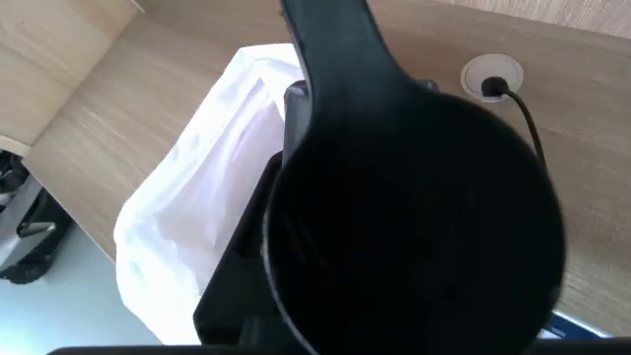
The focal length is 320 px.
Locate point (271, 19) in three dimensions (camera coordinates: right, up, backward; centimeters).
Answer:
(-6.3, 23.4, -47.6)

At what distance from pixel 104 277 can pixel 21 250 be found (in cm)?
35.7

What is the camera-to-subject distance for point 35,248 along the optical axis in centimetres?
131.0

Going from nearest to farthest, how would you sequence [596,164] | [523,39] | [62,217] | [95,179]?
[596,164]
[523,39]
[95,179]
[62,217]

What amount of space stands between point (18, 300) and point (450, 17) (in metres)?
1.817

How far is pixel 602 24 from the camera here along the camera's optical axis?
0.302 meters

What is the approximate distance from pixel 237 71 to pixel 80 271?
1401 millimetres

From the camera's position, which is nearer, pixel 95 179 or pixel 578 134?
pixel 578 134

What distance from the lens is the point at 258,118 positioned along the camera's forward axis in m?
0.344

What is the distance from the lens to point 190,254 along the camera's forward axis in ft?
1.077

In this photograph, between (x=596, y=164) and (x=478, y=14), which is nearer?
(x=596, y=164)

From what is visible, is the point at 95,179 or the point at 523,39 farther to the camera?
the point at 95,179

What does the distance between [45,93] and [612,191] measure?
0.748 metres

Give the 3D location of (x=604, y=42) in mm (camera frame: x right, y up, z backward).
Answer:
(285, 131, -312)

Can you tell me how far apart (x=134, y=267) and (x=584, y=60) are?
47.1 centimetres

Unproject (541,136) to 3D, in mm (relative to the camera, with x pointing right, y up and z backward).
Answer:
(214, 38, -299)

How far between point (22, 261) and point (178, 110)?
1.367m

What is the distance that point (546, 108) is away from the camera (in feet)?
1.011

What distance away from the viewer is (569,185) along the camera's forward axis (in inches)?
10.87

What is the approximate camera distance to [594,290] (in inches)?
9.57

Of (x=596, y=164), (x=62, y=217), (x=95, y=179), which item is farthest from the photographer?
(x=62, y=217)

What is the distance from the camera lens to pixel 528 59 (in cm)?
33.4

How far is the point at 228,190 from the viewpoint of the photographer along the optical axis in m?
0.348
